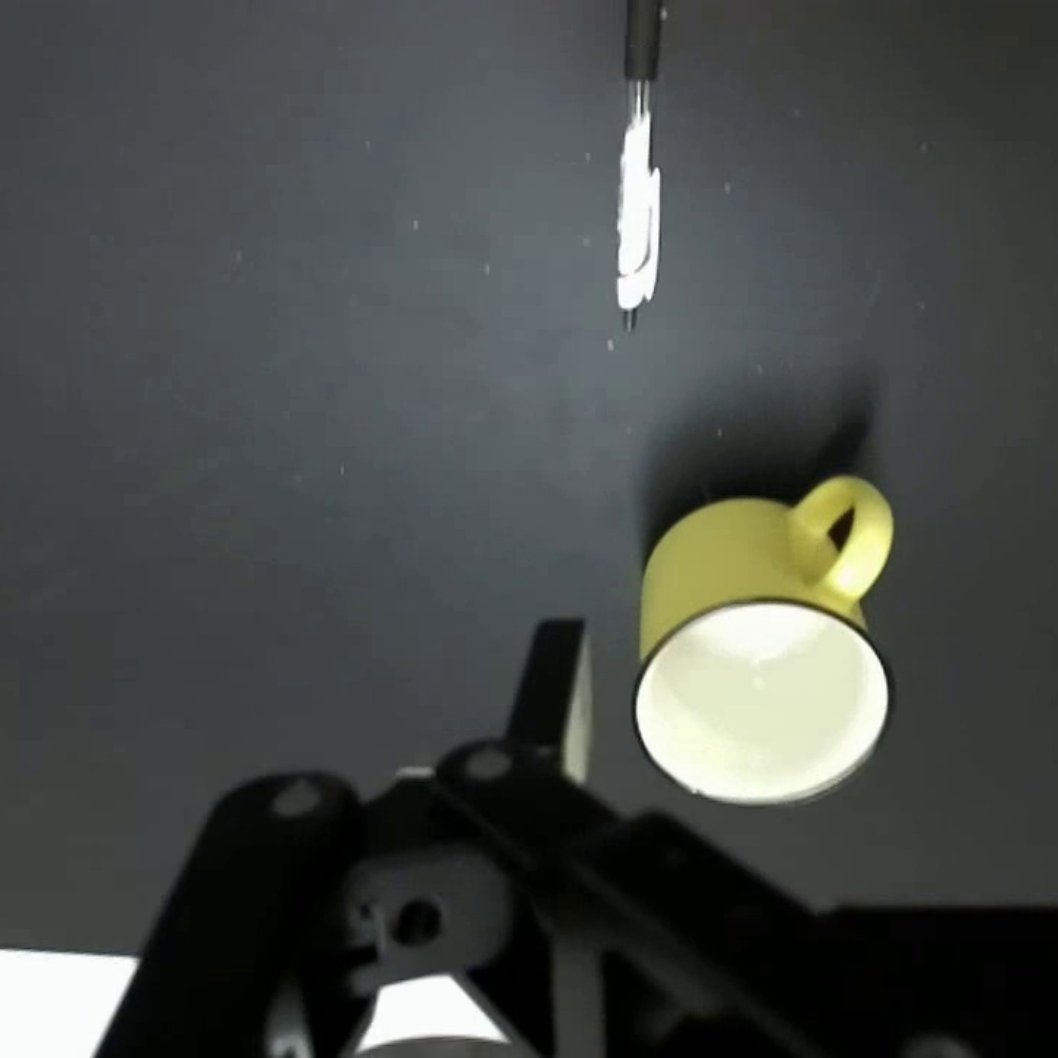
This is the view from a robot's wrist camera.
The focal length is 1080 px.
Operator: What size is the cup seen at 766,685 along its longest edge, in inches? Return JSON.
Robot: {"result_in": 4.7}
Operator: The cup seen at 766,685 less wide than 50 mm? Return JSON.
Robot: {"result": false}
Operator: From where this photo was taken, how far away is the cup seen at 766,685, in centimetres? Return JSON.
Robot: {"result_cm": 38.7}
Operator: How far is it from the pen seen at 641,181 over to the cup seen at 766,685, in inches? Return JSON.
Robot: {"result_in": 7.3}
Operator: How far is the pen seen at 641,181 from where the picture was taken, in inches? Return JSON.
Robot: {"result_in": 15.0}
